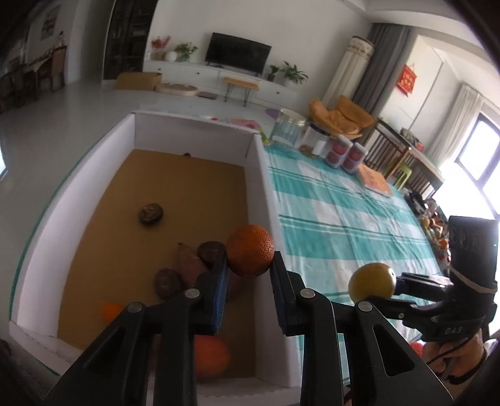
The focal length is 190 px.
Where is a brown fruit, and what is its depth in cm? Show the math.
Pixel: (250, 245)
Edges: (250, 224), (250, 277)
Size in pixels = 277 − 224 = 53 px
True size ≈ 3.1 cm
Depth = focal length × true size ÷ size in pixels = 190 × 3.1 ÷ 53 = 11.1 cm
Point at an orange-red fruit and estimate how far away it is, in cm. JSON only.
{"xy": [212, 357], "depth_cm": 15.0}
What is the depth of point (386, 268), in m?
0.13
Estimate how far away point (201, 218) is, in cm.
33.5
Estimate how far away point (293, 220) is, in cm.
41.3
